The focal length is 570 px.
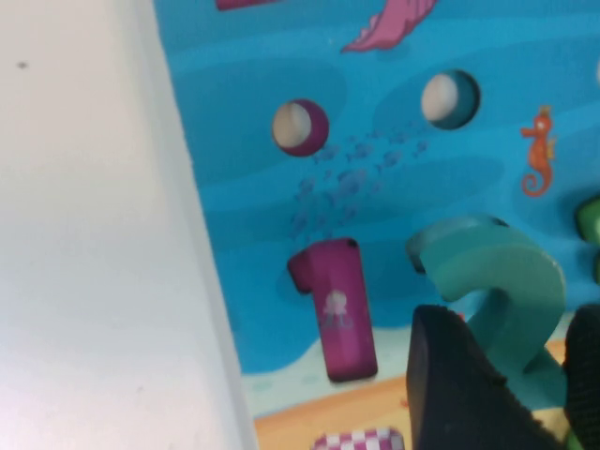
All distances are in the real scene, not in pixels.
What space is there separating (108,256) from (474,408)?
0.100 m

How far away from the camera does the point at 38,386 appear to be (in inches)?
6.02

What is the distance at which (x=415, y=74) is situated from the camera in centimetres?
12.5

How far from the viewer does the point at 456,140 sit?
0.424 ft

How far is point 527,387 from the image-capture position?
117mm

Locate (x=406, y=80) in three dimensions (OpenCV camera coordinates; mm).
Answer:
(23, -33, 126)

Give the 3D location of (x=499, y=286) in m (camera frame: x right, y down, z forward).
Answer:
(0.038, 0.011, 0.111)

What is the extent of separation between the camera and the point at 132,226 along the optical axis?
0.462 ft

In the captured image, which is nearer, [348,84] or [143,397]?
[348,84]

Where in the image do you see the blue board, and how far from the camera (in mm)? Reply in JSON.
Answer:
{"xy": [375, 170], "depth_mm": 131}

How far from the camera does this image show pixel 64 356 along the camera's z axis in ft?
0.494

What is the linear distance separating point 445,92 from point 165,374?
0.100 meters

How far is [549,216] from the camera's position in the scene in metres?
0.134

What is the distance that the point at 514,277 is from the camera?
0.111m

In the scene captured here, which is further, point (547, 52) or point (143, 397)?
point (143, 397)

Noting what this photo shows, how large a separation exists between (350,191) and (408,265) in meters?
0.023

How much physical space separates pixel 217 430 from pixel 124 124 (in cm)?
8.5
